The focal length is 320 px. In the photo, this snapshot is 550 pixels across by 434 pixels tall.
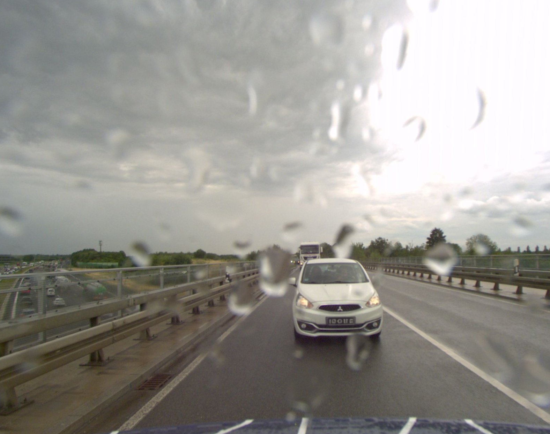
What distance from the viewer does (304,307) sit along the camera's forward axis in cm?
530

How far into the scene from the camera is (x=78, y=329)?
4.14 metres

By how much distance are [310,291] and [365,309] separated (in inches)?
45.7

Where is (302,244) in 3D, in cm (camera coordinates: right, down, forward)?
(345, 333, 3770)

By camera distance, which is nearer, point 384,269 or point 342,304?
point 342,304

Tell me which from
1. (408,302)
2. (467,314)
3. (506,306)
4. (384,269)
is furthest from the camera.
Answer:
(384,269)

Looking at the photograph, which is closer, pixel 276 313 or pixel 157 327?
pixel 157 327

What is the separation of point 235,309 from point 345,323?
526cm

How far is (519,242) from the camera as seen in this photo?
978 centimetres

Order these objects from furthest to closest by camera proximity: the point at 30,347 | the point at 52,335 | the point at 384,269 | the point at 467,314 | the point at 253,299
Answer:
the point at 384,269 → the point at 253,299 → the point at 467,314 → the point at 52,335 → the point at 30,347

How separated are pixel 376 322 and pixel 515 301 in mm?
6789

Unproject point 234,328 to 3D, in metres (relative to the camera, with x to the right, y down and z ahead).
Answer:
(-0.94, 2.65, 7.37)

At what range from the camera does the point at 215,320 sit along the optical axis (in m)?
8.20

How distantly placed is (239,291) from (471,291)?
31.5ft

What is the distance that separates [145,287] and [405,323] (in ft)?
21.1

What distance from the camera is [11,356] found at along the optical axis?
3.25m

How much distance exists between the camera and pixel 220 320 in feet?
26.8

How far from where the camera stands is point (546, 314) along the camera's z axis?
24.0ft

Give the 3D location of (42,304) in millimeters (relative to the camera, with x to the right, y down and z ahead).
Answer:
(-4197, 1631, 6089)

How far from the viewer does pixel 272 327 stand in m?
7.45

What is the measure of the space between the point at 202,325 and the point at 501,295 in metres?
10.4

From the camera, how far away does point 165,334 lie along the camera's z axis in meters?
6.63

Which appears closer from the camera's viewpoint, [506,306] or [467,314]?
[467,314]
